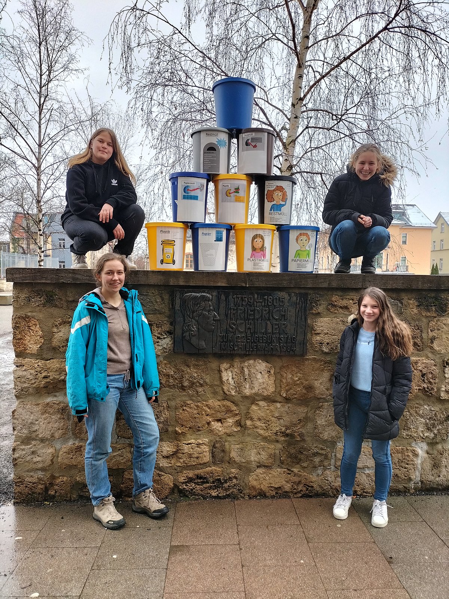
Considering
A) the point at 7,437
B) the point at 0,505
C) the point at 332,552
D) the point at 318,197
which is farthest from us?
the point at 318,197

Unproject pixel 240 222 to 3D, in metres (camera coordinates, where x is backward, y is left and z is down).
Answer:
(-3.01, -0.12, -0.55)

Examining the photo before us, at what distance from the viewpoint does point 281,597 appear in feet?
6.60

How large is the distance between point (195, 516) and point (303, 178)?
240 inches

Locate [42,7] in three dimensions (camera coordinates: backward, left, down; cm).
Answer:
(-1078, 466, -746)

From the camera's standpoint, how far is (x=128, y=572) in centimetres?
216

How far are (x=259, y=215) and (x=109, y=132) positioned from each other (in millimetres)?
1194

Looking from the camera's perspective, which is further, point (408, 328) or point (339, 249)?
point (339, 249)

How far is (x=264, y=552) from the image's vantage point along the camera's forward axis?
235 centimetres

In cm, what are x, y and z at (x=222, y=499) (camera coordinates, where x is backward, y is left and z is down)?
(-295, 1, 140)

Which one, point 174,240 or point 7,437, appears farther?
point 7,437

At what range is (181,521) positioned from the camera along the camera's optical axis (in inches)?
104

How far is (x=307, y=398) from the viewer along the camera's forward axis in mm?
2955

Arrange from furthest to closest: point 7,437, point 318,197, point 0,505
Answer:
1. point 318,197
2. point 7,437
3. point 0,505

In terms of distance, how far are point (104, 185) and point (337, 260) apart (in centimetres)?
867

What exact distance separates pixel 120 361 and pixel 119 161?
4.63 ft

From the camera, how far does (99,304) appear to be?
2418mm

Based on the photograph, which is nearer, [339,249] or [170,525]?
[170,525]

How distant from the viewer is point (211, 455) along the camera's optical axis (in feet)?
9.66

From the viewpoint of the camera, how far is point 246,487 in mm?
2971

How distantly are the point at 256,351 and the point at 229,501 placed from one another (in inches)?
41.7

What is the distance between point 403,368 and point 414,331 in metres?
0.60

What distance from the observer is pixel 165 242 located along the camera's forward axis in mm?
2854
